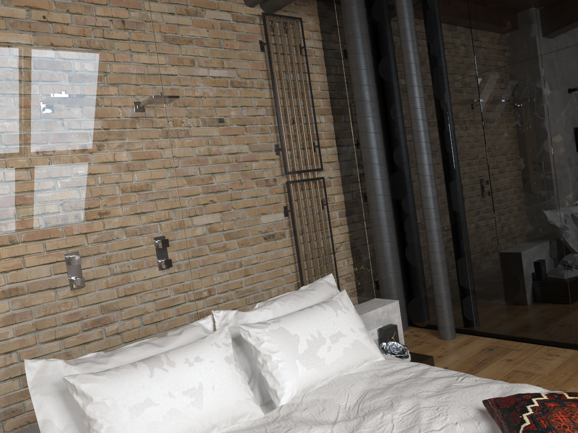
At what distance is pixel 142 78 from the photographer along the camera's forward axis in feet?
8.41

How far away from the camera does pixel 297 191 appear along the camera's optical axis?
318 centimetres

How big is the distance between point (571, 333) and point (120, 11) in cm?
347

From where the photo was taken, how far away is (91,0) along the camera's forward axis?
242cm

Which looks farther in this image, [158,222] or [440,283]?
[440,283]

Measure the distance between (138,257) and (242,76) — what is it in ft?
4.04

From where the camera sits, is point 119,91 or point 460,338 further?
point 460,338

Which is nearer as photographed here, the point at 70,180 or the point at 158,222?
the point at 70,180

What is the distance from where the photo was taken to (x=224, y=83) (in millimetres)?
2877

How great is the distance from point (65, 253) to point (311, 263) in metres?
1.50

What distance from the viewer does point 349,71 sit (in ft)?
15.3

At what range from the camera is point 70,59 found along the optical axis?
7.69 feet

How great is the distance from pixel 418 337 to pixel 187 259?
230 cm

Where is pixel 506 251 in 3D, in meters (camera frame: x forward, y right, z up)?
(3.72, 1.62, -0.26)

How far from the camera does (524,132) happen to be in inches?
138

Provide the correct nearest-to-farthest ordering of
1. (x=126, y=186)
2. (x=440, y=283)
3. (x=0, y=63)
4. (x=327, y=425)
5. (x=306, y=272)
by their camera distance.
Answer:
(x=327, y=425)
(x=0, y=63)
(x=126, y=186)
(x=306, y=272)
(x=440, y=283)

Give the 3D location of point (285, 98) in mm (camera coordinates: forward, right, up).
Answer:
(3163, -20, 747)

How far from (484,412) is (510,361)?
168cm

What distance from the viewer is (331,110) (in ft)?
11.2

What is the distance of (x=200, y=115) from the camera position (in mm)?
2767

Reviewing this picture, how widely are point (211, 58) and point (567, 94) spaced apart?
2293mm

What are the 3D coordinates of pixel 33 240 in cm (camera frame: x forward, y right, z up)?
(220, -113, -11)

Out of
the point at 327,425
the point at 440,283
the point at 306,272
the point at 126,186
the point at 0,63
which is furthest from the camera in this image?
the point at 440,283
